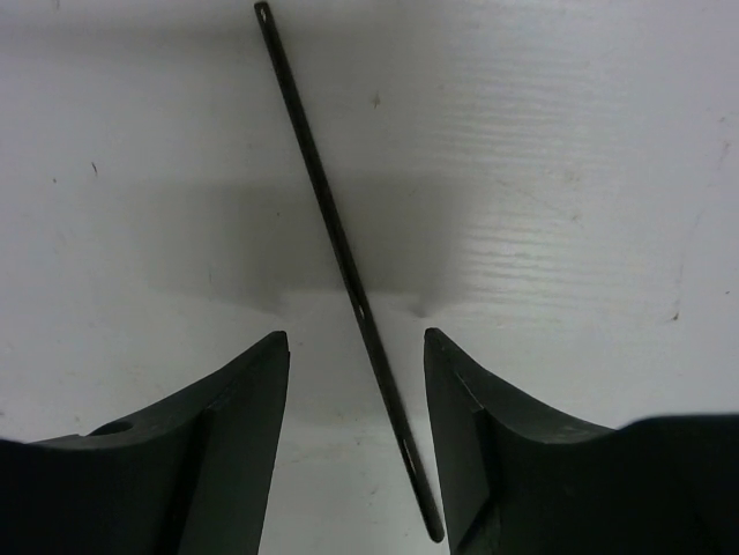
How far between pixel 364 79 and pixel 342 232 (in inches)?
1.80

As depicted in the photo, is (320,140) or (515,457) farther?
(320,140)

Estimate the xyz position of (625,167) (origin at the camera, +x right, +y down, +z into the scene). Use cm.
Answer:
(7.3, -3.3, 13.0)

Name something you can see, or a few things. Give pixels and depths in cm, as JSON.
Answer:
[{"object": "single black chopstick", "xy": [329, 221], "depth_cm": 14.2}]

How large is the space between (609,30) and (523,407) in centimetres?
9.6

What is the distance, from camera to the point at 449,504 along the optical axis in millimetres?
100

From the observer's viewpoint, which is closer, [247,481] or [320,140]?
[247,481]

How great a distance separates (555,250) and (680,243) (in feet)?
0.126

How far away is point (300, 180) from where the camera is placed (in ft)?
0.448

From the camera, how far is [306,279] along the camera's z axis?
154 millimetres

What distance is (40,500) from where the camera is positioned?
0.043 meters

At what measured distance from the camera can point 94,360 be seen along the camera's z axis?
178 mm

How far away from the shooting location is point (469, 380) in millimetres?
97

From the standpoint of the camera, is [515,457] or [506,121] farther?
[506,121]

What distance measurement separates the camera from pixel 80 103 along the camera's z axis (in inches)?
5.03

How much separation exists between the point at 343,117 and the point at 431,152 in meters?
0.027

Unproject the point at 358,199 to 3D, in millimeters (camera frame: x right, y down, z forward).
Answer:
(-4, -25, 139)

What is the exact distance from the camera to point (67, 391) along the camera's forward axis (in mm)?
189
